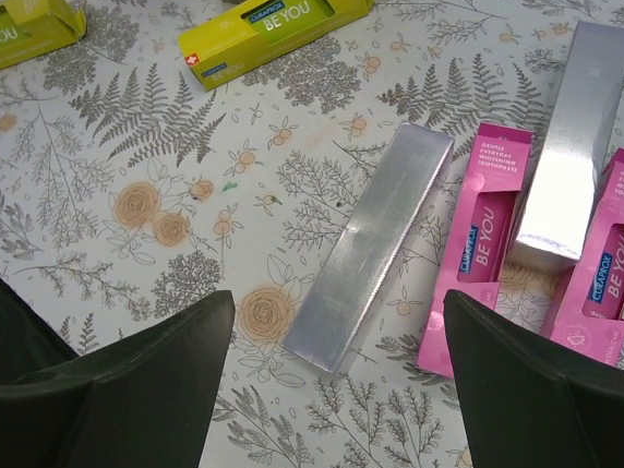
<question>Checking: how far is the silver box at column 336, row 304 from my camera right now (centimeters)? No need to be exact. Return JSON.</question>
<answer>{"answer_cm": 26}</answer>
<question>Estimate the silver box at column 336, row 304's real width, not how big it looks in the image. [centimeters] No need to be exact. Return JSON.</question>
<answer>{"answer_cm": 4}</answer>
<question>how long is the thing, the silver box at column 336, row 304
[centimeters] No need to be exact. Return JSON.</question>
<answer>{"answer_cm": 16}</answer>
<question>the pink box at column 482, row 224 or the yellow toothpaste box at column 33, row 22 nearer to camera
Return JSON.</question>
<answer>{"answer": "pink box"}</answer>
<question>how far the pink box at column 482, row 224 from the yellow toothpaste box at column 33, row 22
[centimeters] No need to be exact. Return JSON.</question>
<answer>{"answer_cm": 43}</answer>
